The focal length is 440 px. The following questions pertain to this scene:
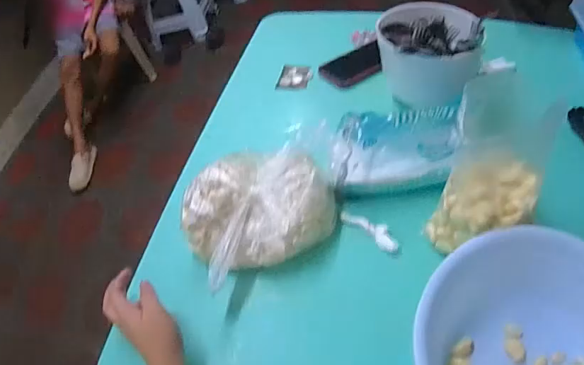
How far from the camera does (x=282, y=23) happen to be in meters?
0.956

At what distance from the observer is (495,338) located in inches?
16.49

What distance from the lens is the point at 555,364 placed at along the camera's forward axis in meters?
0.377

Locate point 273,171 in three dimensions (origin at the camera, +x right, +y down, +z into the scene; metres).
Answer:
(-0.024, -0.014, 0.573)

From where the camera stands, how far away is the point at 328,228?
54.4 cm

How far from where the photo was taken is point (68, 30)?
6.258ft

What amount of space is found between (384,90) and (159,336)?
547 millimetres

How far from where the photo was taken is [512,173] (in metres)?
0.464

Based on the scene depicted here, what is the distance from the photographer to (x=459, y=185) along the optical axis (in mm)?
459

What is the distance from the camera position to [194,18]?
2541mm

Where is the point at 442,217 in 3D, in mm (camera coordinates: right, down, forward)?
(177, 38, 489)

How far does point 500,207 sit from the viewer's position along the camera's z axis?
0.437 meters

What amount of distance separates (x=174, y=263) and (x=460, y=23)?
566 millimetres

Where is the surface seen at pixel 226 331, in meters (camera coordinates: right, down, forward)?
(-0.079, 0.175, 0.492)
